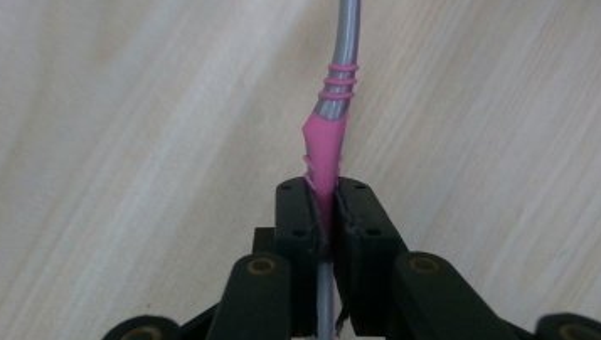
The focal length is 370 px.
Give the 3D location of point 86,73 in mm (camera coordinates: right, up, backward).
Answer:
(-78, 36, -133)

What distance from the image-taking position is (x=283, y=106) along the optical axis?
0.14 metres

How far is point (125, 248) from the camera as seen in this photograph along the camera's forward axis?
13.2 cm

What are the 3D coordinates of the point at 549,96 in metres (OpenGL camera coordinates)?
(0.096, 0.028, -0.143)

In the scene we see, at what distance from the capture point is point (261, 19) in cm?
13.7

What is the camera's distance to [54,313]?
0.424ft

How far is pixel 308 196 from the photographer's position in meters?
0.10

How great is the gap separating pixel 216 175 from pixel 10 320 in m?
0.09

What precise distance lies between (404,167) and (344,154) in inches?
0.93

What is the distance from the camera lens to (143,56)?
134 millimetres

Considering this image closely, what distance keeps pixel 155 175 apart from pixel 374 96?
87mm

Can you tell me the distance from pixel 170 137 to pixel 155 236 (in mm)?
37

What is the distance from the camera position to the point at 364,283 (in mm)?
77

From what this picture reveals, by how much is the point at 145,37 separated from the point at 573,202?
17.4cm

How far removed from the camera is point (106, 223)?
13.2cm

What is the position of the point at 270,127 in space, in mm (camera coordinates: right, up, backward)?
(-11, 16, -136)

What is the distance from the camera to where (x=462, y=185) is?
140 millimetres

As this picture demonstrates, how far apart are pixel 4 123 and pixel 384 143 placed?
14.0cm
